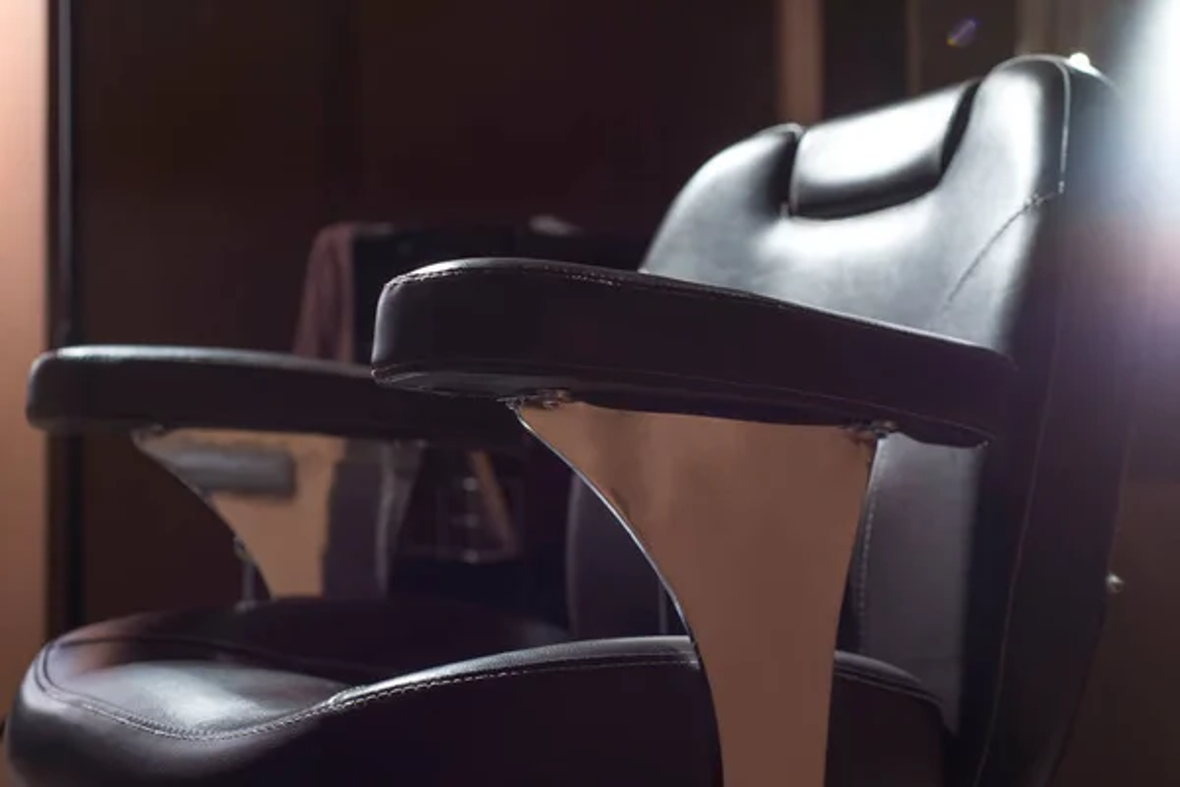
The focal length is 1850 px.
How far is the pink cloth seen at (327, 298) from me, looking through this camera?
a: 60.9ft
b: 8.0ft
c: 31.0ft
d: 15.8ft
b
